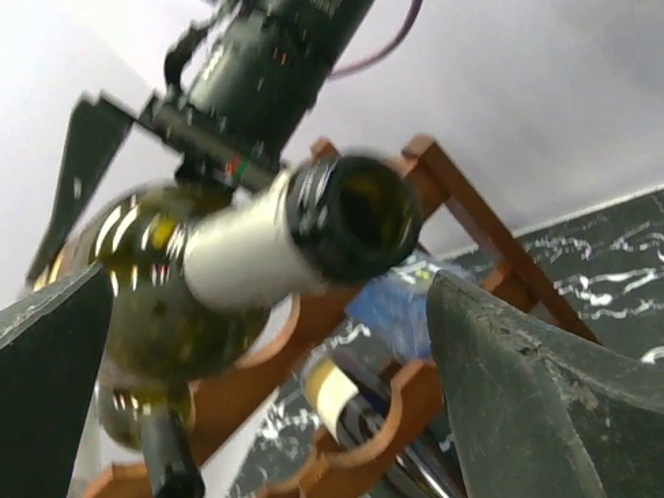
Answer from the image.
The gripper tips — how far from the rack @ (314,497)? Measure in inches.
12.1 in
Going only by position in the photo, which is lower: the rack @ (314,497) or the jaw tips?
the rack @ (314,497)
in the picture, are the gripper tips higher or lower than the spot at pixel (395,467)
higher
